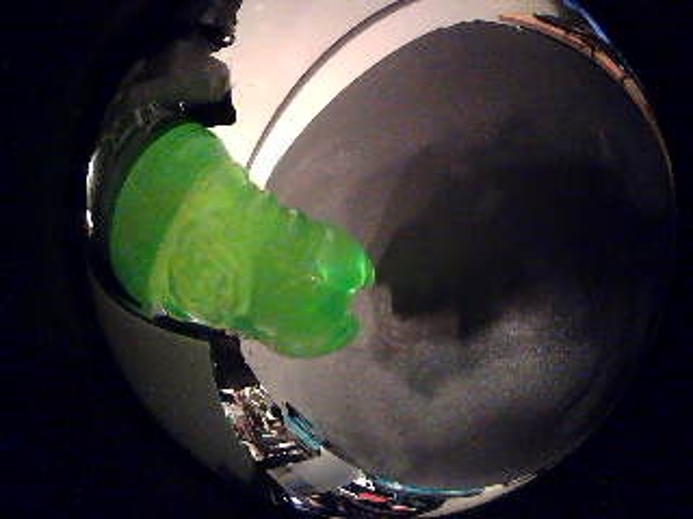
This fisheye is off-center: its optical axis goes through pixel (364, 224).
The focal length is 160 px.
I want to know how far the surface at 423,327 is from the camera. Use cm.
9.7
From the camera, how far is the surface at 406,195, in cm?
15.2
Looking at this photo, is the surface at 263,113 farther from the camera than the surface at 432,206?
yes
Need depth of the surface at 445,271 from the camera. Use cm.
10.5
